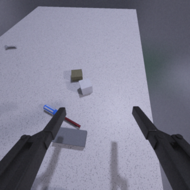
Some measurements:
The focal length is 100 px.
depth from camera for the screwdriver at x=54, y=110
20.8 centimetres.
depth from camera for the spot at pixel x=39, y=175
16.1 centimetres.
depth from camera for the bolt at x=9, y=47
34.9 centimetres.
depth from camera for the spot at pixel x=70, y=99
23.7 centimetres.
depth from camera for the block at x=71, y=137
17.7 centimetres.
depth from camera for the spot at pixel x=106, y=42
36.3 centimetres.
